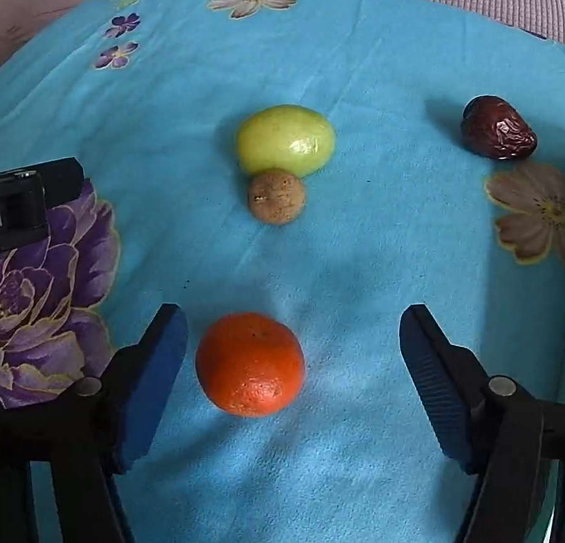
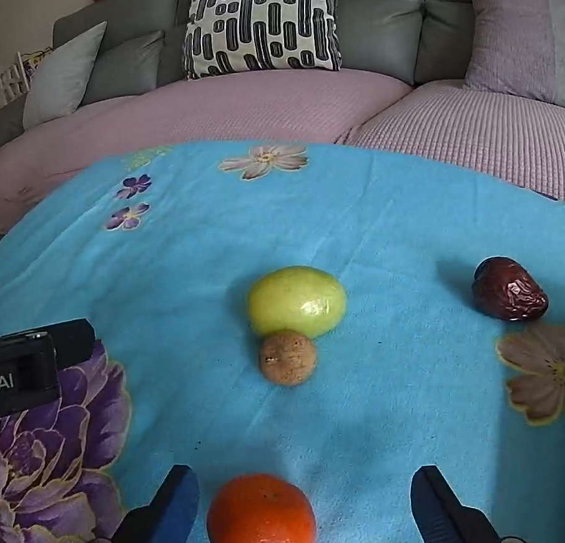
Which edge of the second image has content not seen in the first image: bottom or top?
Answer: top
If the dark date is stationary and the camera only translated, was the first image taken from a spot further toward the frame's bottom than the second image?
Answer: yes
